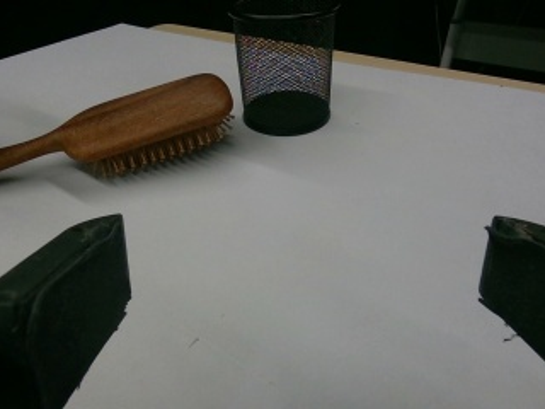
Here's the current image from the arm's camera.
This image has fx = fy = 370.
Tell me which of pixel (x=26, y=224) and pixel (x=288, y=285) is more distant from the lens. pixel (x=26, y=224)
closest to cam between pixel (x=510, y=62) and pixel (x=242, y=111)? pixel (x=242, y=111)
In this picture, how far from the camera is pixel (x=390, y=283)? roughly 199 mm
If I'm looking through this camera, how far away is pixel (x=97, y=145)? roughly 259 mm
depth of pixel (x=295, y=287) roughly 199 mm
